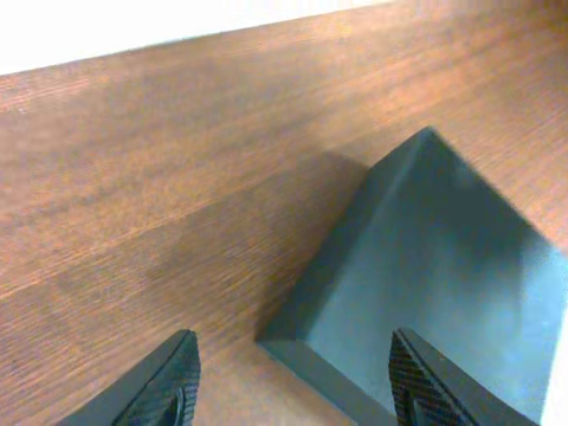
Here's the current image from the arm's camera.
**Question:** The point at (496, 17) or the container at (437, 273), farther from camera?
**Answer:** the point at (496, 17)

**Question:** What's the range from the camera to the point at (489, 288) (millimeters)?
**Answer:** 271mm

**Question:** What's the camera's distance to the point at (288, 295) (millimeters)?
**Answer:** 305mm

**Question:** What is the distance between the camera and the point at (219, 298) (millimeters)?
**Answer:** 284mm

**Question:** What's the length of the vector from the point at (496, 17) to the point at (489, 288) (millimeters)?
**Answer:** 496mm

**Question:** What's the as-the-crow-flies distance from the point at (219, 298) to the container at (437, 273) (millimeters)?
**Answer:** 155mm

